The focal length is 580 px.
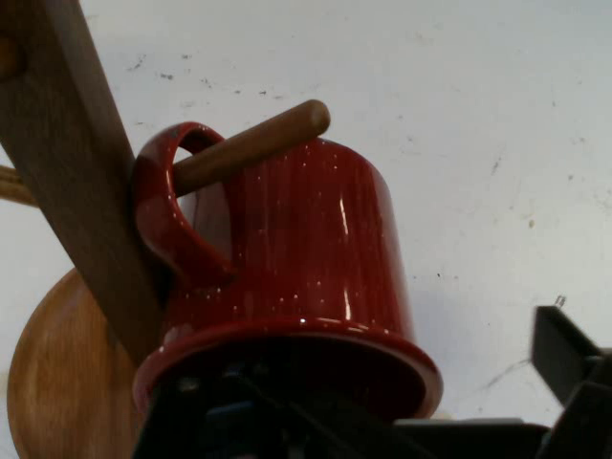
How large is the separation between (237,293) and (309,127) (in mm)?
51

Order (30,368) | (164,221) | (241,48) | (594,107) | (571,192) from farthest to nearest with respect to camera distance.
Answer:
(241,48) > (594,107) > (571,192) > (30,368) > (164,221)

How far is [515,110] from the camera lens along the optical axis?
0.383 metres

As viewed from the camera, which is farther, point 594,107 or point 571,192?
point 594,107

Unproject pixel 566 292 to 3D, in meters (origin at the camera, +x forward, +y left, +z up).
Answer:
(0.306, -0.137, -0.033)

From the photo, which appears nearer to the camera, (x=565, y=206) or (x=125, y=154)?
(x=125, y=154)

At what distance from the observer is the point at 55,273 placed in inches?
12.49

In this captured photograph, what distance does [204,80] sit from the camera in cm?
40.3

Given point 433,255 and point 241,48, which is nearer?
point 433,255

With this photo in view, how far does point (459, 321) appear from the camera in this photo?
0.977 feet

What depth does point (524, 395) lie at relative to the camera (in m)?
0.276

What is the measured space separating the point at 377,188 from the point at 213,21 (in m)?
0.289

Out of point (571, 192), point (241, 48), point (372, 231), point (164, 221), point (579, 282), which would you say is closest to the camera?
point (164, 221)

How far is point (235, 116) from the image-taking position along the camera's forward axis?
38.3cm

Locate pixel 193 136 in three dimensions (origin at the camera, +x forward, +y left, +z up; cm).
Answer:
(17.5, 3.4, 2.8)

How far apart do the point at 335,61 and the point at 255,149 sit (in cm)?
28.4

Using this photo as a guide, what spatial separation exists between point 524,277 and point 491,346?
4.6 centimetres

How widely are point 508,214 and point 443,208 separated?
37 millimetres

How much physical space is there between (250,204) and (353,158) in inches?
1.75

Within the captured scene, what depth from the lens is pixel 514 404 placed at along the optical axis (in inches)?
10.75

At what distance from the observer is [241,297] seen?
0.158 metres

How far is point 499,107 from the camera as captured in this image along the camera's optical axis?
38.4 centimetres

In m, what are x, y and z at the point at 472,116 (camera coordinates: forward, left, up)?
(0.380, -0.109, 0.074)
